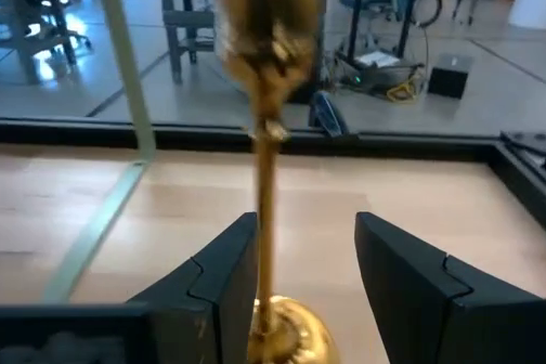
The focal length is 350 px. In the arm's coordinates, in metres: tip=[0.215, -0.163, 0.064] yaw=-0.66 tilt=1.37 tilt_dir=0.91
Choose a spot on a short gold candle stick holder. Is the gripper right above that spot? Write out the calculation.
Short gold candle stick holder: pixel (264, 164)
Spot straight below the gripper: (315, 231)
Offset right in the picture: about -0.015 m
Offset up in the picture: about 0.002 m
Picture right, in the arm's axes = (cos(yaw), sin(yaw)) = (cos(-0.66), sin(-0.66)) = (0.790, -0.613)
Picture up, in the arm's axes = (-sin(yaw), cos(yaw)) = (0.613, 0.790)
Move = offset right * picture right + offset up * picture up = -0.015 * (0.790, -0.613) + 0.002 * (0.613, 0.790) = (-0.011, 0.011) m
Target = tip + move = (0.215, -0.163) + (-0.011, 0.011) = (0.204, -0.152) m
Length of the move = sqrt((-0.011)^2 + 0.011^2) = 0.016 m
Lined up (within 0.02 m)? 0.016 < 0.02, so yes
